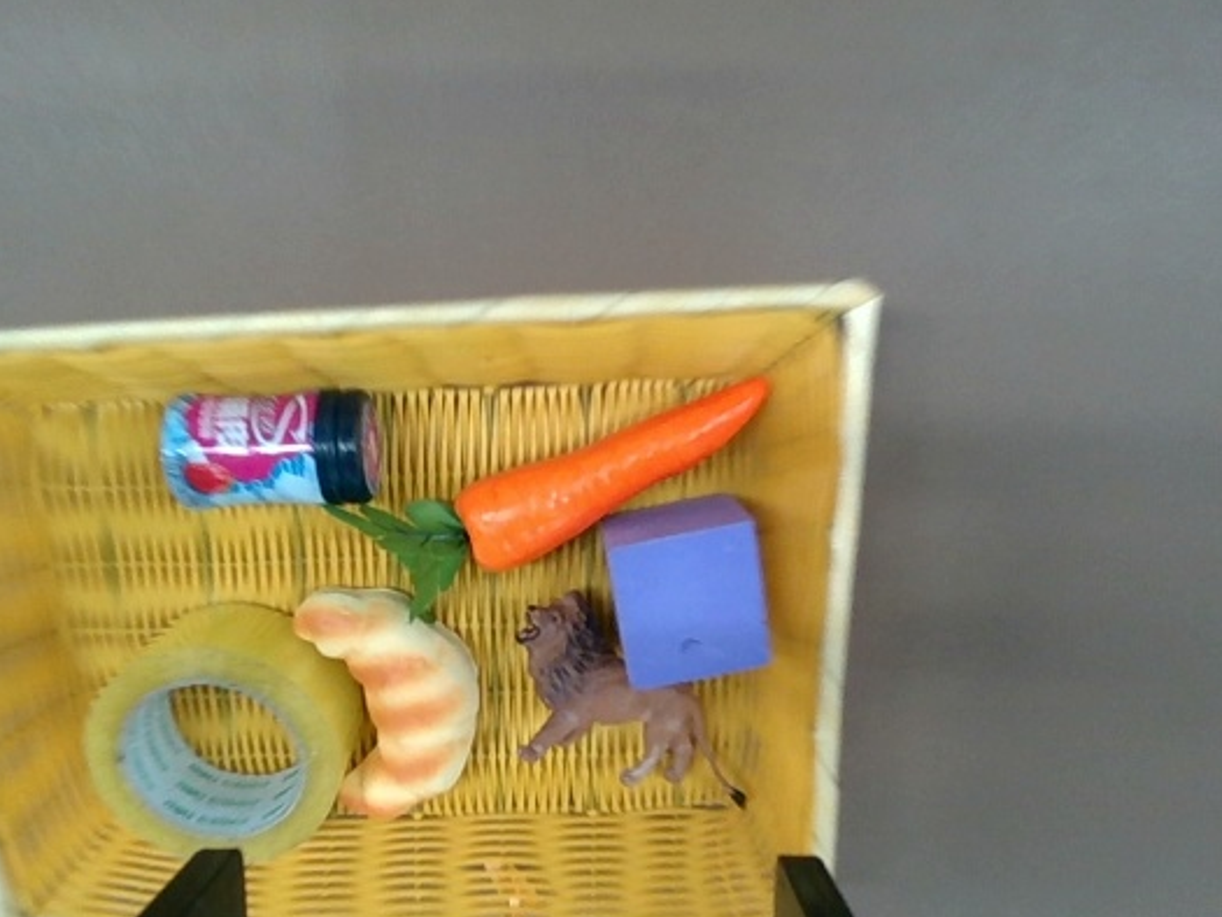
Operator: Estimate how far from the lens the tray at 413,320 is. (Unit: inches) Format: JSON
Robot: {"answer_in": 12.7}
